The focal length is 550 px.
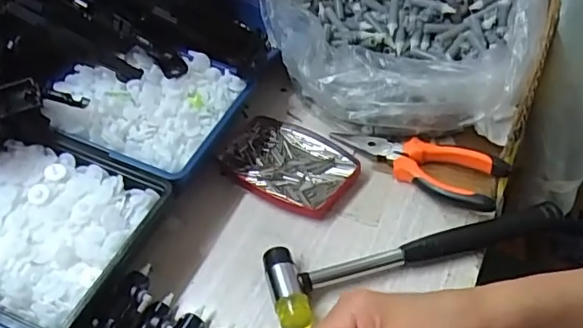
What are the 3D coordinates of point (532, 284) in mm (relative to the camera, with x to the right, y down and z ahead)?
(131, 65, 295)

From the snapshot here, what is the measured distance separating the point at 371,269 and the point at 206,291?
0.126 metres

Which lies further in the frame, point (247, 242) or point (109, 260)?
point (247, 242)

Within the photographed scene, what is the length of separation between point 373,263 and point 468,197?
0.096 m

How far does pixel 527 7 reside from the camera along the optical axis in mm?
466

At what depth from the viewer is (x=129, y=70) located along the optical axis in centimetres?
48.3

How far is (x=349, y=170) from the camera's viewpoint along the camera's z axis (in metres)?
0.483

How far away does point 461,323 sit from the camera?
26.5cm

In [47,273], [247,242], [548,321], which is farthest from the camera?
[247,242]

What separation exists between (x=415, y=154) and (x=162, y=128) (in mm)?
222

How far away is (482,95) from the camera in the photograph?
45.4 cm

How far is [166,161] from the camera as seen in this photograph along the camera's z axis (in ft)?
1.466

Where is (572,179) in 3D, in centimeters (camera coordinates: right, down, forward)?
(29.7, 1.7, 57.5)

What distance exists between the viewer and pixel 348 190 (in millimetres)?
473

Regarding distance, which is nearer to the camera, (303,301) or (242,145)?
(303,301)

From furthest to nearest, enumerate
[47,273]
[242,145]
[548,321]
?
[242,145] > [47,273] > [548,321]

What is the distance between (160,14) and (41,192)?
0.199 metres

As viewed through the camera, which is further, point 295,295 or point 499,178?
point 499,178

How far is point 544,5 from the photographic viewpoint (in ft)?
1.537

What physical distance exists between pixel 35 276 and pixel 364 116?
0.290 metres

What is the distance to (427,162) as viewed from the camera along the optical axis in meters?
0.480

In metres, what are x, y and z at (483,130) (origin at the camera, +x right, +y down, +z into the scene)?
(0.169, -0.029, 0.480)

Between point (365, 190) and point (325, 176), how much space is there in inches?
1.52
